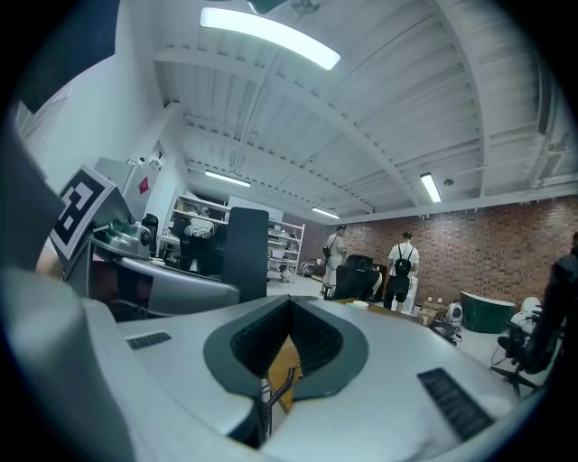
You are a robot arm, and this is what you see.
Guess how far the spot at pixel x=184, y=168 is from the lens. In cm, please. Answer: Its depth is about 321.6 cm.
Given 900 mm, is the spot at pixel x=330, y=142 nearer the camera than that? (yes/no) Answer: no
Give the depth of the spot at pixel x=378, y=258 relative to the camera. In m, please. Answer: Somewhere near 3.430 m.
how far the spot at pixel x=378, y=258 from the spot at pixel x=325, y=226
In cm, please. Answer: The distance is about 235.0 cm.
